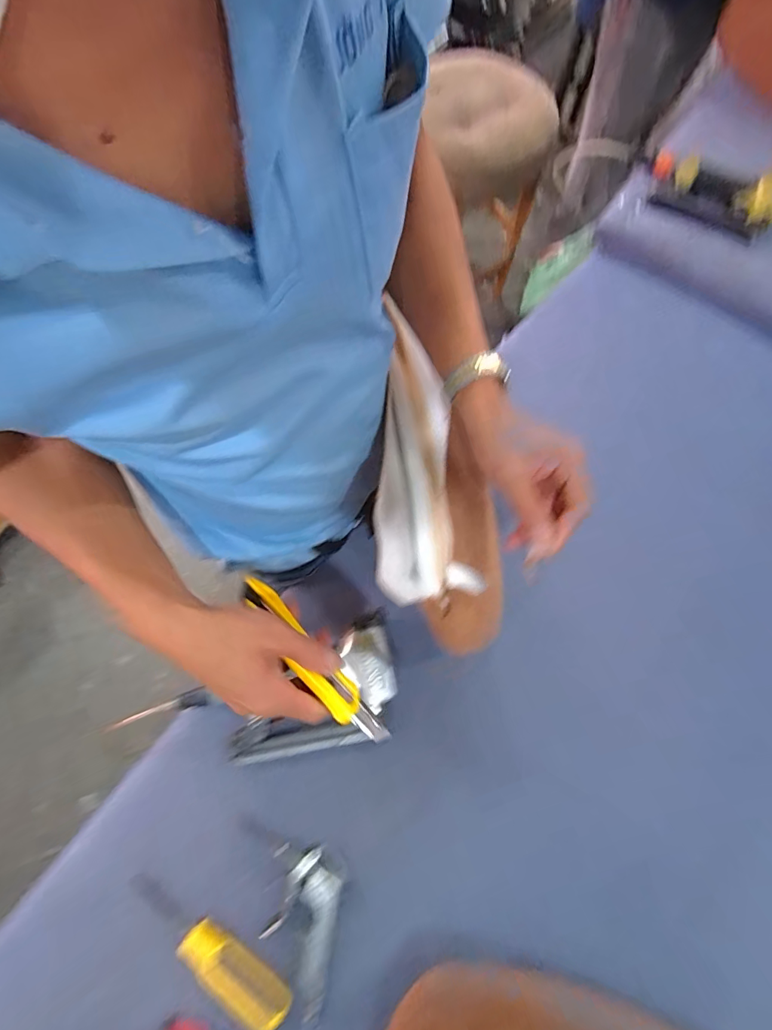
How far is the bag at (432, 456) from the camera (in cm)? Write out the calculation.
Edges: (387, 294), (471, 653)
True size across the view: about 34.7 cm
Apparent size = sqrt((471 - 387)^2 + (653 - 294)^2) = 369 px
Focal length: about 430 px
Distance = focal length * true size / apparent size = 430 * 34.7 / 369 = 40.4 cm
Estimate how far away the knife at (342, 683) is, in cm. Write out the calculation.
Edges: (245, 579), (388, 738)
True size across the view: about 17.5 cm
Apparent size = sqrt((388 - 245)^2 + (738 - 579)^2) = 214 px
Distance = focal length * true size / apparent size = 430 * 17.5 / 214 = 35.2 cm
